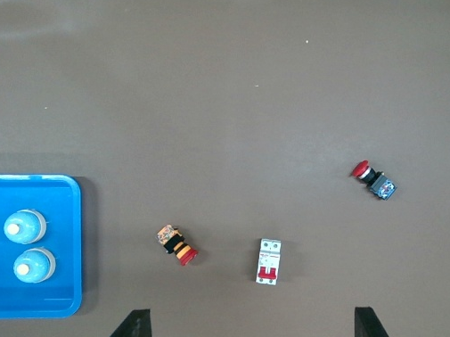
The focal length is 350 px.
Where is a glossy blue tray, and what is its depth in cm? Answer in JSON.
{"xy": [54, 195], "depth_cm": 65.2}
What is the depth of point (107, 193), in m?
0.655
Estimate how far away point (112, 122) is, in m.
0.654
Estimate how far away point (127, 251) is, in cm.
65.6
